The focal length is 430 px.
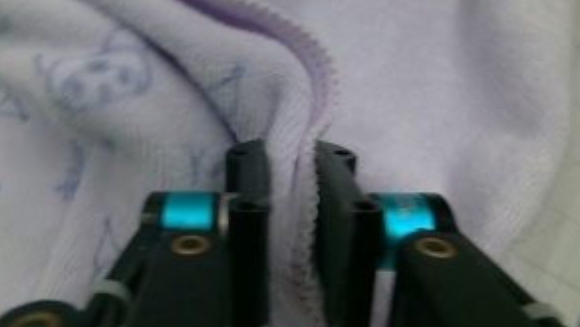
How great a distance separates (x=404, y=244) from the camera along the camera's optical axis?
7.6 centimetres

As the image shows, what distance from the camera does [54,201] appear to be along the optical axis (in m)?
0.116

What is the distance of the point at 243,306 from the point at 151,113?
0.056 m

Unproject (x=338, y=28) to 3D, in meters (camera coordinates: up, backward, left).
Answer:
(0.046, -0.150, -0.016)

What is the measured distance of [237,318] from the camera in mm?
83

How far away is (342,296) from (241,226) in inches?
0.93

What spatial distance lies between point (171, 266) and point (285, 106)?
0.062 m

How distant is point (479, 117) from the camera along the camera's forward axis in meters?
0.142

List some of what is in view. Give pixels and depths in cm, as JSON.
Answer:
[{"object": "garment", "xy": [122, 76], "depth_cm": 11.1}]

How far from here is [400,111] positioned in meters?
0.142

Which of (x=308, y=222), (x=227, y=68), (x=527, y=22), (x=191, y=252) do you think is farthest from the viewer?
(x=527, y=22)

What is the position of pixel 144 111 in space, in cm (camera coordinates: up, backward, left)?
(1.4, -11.0, 3.8)

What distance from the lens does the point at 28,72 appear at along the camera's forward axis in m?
0.113

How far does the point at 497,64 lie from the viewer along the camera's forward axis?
0.143m

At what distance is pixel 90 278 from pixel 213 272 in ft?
0.199

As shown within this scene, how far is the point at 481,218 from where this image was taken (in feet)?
0.402

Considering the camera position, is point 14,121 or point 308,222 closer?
point 308,222

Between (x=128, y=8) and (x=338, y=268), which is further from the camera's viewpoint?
(x=128, y=8)
